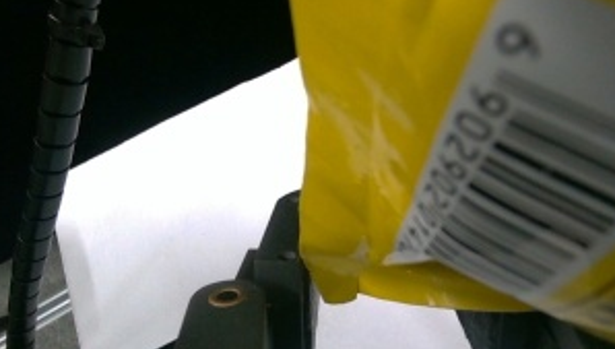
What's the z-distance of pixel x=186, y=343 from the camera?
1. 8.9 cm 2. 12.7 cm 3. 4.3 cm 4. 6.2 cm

4. 6.2 cm

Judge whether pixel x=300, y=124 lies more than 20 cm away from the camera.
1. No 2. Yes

2. Yes

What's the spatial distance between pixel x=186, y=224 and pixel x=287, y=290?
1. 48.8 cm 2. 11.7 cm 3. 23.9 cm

3. 23.9 cm

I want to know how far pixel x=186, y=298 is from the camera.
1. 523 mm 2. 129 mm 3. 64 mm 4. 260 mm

4. 260 mm

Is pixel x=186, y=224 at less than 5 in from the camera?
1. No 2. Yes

1. No

